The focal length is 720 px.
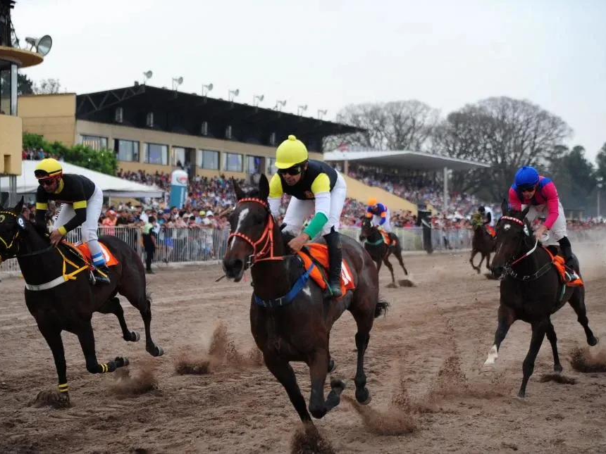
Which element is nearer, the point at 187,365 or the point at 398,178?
the point at 187,365

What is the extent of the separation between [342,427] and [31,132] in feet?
122

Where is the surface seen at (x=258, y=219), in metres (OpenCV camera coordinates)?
(-0.33, -0.05, 5.42)

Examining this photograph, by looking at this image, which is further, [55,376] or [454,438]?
[55,376]

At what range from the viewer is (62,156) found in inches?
1218

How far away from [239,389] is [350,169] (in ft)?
164

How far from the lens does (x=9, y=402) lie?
24.0 feet

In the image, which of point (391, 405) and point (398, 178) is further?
point (398, 178)

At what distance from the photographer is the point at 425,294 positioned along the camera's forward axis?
56.6 feet

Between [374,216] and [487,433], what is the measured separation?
11.7m

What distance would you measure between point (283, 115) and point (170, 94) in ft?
35.2

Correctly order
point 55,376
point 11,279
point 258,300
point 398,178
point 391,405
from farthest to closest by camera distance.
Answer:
point 398,178 > point 11,279 > point 55,376 > point 391,405 > point 258,300

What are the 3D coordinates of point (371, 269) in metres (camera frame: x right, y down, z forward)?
(0.73, 0.46, 7.74)

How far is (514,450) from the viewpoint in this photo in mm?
5640

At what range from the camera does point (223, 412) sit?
6.85m

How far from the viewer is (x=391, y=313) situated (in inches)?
547

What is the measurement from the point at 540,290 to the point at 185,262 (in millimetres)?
17425

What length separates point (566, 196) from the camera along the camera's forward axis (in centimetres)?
7603

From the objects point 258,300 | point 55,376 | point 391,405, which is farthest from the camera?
point 55,376

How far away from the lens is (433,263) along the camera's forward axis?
27767mm

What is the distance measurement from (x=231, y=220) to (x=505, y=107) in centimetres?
6509

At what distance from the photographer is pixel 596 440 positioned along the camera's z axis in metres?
5.85

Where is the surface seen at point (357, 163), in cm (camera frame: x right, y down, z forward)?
(440, -510, 5826)
